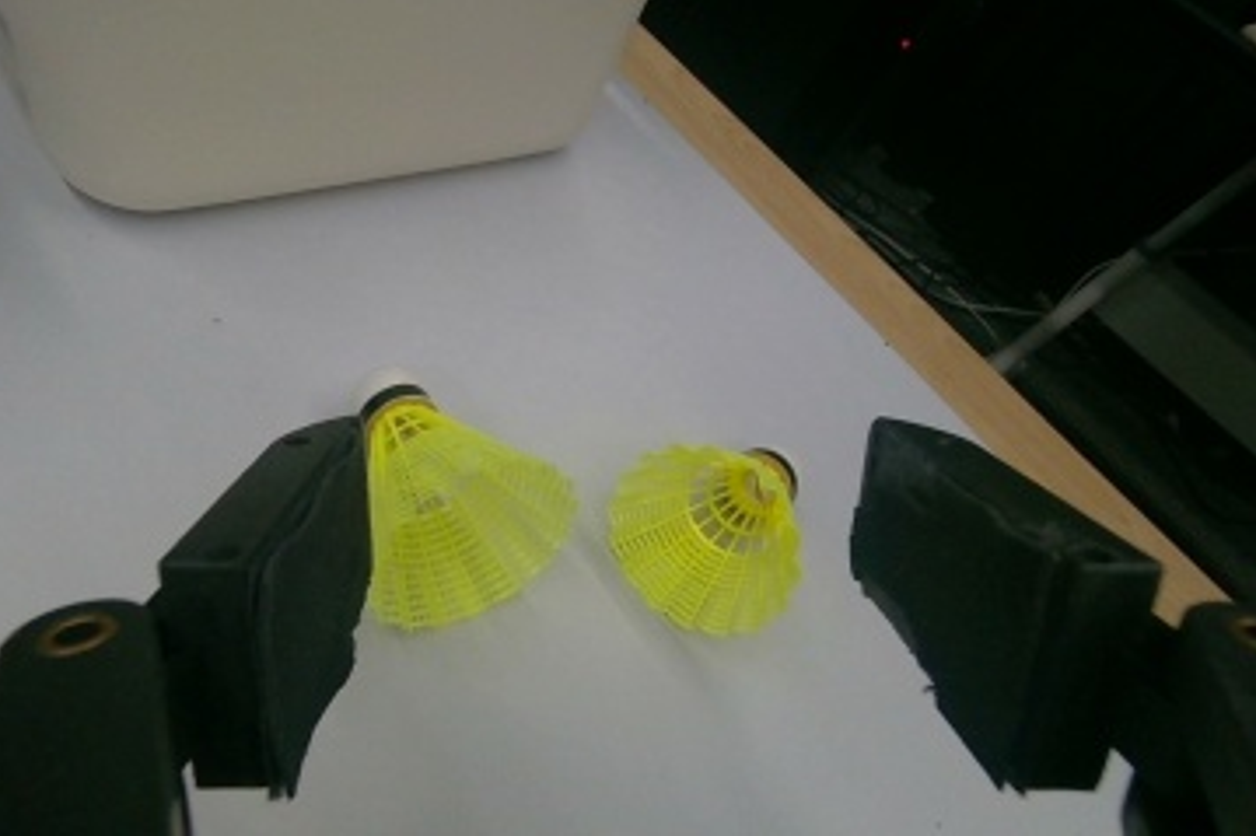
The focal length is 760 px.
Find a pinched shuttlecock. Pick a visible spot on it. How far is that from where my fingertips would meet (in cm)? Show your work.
Where the fingertips would meet: pixel (607, 474), depth ≈ 11.2 cm
Pinched shuttlecock: pixel (704, 536), depth ≈ 26.3 cm
Forward = object depth - fingertip depth = 26.3 - 11.2 = 15.1 cm
Right of the fingertips ≈ 4.6 cm
Down from the fingertips ≈ 3.3 cm
Distance = √(forward² + right² + down²) = √(15.1² + 4.6² + 3.3²) = 16.1 cm
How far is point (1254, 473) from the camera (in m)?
1.64
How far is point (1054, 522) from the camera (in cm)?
7.3
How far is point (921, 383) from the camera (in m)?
0.38
